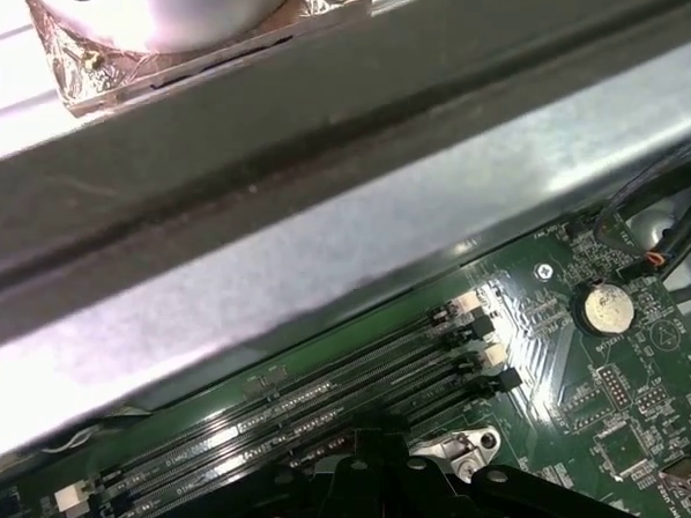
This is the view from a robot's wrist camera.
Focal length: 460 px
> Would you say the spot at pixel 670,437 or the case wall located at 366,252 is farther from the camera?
The spot at pixel 670,437
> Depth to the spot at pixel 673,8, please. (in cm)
Roughly 3.7 centimeters
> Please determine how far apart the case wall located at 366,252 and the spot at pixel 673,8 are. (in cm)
Roughly 3.3 centimeters
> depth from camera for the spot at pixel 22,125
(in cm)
Roughly 22.4 centimeters
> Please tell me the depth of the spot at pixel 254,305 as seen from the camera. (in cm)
Roughly 3.2 centimeters
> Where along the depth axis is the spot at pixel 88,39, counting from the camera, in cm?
Roughly 22.3 centimeters
